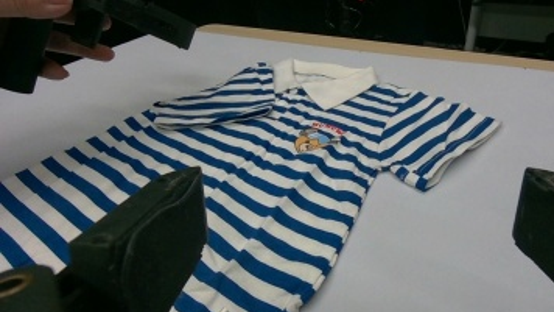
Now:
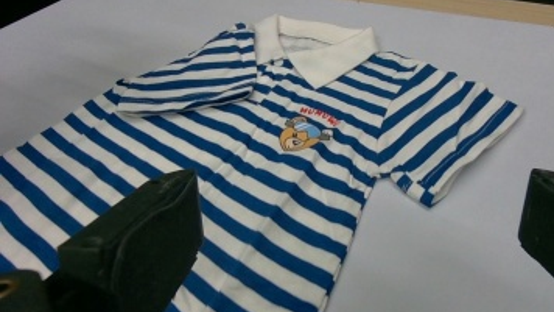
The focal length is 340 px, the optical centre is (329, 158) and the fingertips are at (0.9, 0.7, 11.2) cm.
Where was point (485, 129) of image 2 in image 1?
[469, 136]
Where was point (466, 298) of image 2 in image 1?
[457, 255]
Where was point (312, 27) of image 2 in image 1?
[321, 67]
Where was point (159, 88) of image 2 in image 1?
[190, 108]
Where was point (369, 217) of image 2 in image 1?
[372, 198]
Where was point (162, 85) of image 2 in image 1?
[193, 105]
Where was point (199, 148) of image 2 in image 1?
[225, 151]
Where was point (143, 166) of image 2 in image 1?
[175, 163]
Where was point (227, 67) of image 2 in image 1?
[250, 94]
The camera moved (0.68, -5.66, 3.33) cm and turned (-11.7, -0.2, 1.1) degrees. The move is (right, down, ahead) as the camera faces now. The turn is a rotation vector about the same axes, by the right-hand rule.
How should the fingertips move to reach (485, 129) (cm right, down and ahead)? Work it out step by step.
In image 1: (469, 136)
Lens distortion: small
Corrected for the turn = (469, 136) rotated by (11.7, 0.2, -1.1) degrees = (474, 61)
Disparity in y = 61 - 129 = -68 px
Pixels from centre = 61 - 158 = -97 px
Depth = (focal length * move down - pixels from centre * move ahead) / disparity = (340 * (-5.66) - (-97) * 3.33) / (-68) = (-1924.4 - (-323.01)) / (-68) = -1601.39 / (-68) = 23.5 cm
Right of the camera = (x - centre x) * depth / focal length = (485 - 329) * 23.5 / 340 = 10.8 cm
Down from the camera = (y - centre y) * depth / focal length = (129 - 158) * 23.5 / 340 = -2.0 cm
Offset = (right, down, depth) - fingertips = (10.8, -2.0, 23.5) - (0.9, 0.7, 11.2) = (9.9, -2.7, 12.3) cm
Between the fingers? no
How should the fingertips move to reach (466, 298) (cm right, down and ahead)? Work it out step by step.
In image 1: (457, 255)
Lens distortion: small
Corrected for the turn = (457, 255) rotated by (11.7, 0.2, -1.1) degrees = (455, 181)
Disparity in y = 181 - 298 = -117 px
Pixels from centre = 181 - 158 = 23 px
Depth = (focal length * move down - pixels from centre * move ahead) / disparity = (340 * (-5.66) - 23 * 3.33) / (-117) = (-1924.4 - 76.59) / (-117) = -2000.99 / (-117) = 17.1 cm
Right of the camera = (x - centre x) * depth / focal length = (466 - 329) * 17.1 / 340 = 6.9 cm
Down from the camera = (y - centre y) * depth / focal length = (298 - 158) * 17.1 / 340 = 7.0 cm
Offset = (right, down, depth) - fingertips = (6.9, 7.0, 17.1) - (0.9, 0.7, 11.2) = (6.0, 6.3, 5.9) cm
Between the fingers? no
